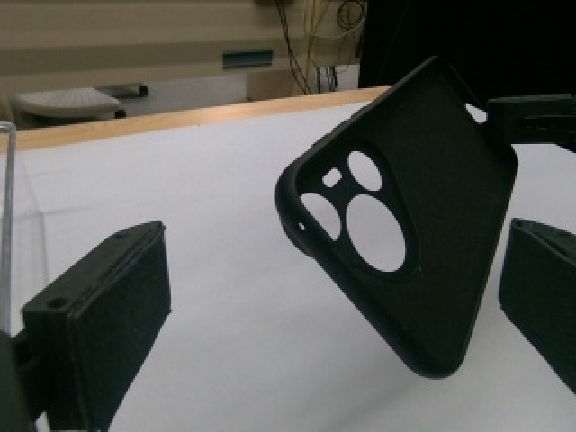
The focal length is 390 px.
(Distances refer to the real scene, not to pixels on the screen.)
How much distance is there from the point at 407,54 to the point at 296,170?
144.9cm

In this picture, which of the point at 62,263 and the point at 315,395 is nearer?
the point at 315,395

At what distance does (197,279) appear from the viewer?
263mm

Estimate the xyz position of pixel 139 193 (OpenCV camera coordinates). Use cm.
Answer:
(-12.8, -1.9, 33.8)

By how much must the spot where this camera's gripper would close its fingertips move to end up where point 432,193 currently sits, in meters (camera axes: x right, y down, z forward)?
(0.049, -0.017, 0.048)

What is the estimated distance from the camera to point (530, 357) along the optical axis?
0.752ft

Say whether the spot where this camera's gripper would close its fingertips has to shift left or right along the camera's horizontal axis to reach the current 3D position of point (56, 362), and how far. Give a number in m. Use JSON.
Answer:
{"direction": "left", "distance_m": 0.047}

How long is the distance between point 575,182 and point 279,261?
339 mm

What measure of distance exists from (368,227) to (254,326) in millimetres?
135

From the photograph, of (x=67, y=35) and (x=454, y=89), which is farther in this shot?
(x=67, y=35)

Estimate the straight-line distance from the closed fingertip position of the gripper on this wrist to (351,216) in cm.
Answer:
22.4

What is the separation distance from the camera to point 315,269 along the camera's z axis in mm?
278

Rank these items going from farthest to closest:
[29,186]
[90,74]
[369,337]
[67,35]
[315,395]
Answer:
[90,74] → [67,35] → [29,186] → [369,337] → [315,395]

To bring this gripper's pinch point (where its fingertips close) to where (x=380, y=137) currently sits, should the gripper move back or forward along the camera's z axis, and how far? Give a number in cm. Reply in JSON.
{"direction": "forward", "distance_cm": 3.7}

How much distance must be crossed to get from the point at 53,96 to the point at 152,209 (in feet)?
5.70

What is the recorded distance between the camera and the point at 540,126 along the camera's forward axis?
199 millimetres

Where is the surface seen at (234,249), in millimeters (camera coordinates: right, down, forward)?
(-39, 25, 290)

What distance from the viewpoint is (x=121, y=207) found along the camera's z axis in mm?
320

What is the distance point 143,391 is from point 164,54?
138.2 cm

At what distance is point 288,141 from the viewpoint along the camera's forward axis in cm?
43.6

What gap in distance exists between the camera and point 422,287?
0.13 metres

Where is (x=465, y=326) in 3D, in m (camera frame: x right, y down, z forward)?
(0.063, 0.039, 0.136)

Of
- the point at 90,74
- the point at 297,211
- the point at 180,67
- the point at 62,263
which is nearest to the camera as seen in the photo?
the point at 297,211

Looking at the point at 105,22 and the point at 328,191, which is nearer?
the point at 328,191

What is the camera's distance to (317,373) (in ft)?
0.70

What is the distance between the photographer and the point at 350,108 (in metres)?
0.53

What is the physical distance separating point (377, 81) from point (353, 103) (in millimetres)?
1038
